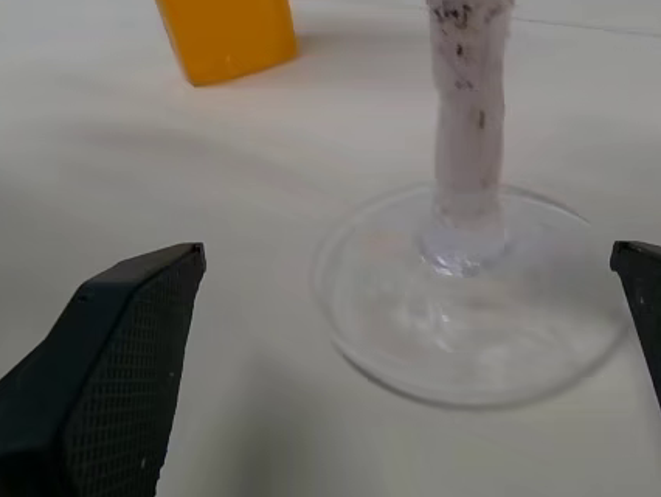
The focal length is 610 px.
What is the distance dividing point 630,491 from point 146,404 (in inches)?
2.62

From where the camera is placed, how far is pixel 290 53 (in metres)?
0.271

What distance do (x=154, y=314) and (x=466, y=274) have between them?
74mm

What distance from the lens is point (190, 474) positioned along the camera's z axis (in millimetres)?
105

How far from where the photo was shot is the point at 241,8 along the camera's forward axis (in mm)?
257

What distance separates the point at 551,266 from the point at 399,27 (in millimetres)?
185

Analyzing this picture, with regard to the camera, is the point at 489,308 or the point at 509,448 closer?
the point at 509,448

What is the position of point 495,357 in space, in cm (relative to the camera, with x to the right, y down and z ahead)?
(3.1, 2.0, 11.5)

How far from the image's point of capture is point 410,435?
106 millimetres

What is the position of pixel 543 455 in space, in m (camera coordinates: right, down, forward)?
(0.033, 0.032, 0.096)

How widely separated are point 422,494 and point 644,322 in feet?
0.147

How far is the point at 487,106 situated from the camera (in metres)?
0.104

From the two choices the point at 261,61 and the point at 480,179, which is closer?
the point at 480,179

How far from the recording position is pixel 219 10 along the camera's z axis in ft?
0.834

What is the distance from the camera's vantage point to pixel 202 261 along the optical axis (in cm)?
10.2

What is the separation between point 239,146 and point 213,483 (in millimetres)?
128

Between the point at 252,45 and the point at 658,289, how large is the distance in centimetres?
21.5

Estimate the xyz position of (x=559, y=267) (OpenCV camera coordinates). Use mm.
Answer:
(49, 4, 128)

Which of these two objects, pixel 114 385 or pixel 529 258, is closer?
pixel 114 385

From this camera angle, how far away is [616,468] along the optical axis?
89mm

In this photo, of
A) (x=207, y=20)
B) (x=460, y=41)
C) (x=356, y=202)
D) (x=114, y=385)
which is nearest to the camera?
(x=114, y=385)

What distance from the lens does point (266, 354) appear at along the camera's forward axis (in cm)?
12.6

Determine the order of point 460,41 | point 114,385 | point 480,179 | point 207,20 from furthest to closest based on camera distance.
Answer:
point 207,20 > point 480,179 > point 460,41 > point 114,385
